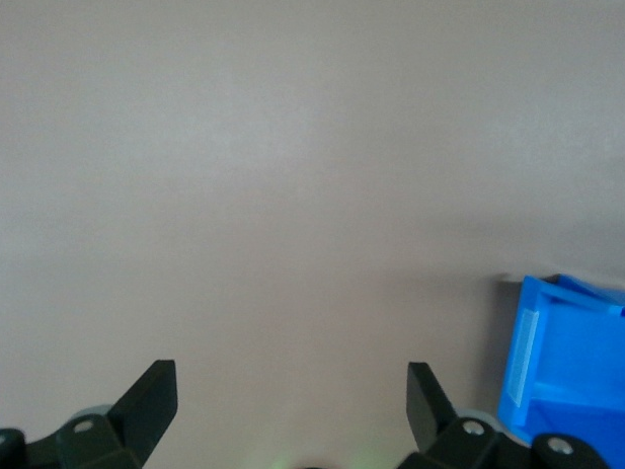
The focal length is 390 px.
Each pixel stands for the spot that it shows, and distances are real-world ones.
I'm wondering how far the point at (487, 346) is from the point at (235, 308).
441 mm
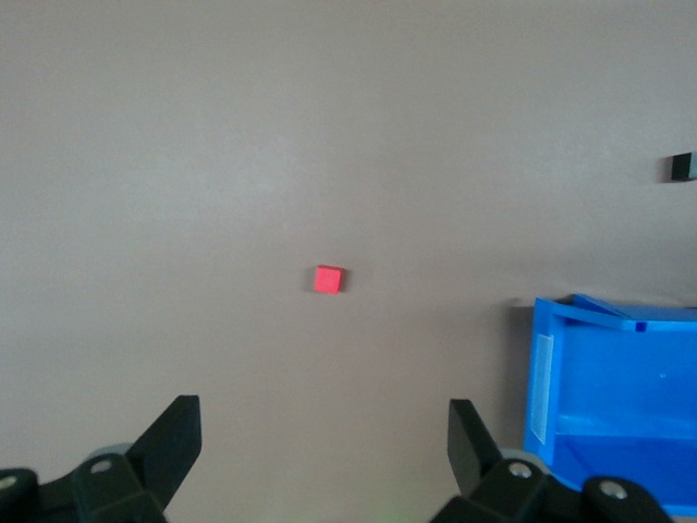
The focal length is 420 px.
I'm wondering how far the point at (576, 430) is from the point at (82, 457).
812 mm
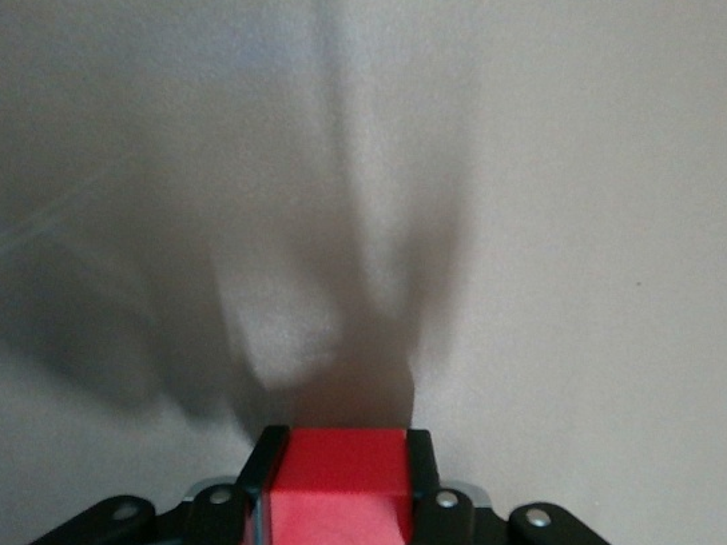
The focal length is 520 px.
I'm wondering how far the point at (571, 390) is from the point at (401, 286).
73 mm
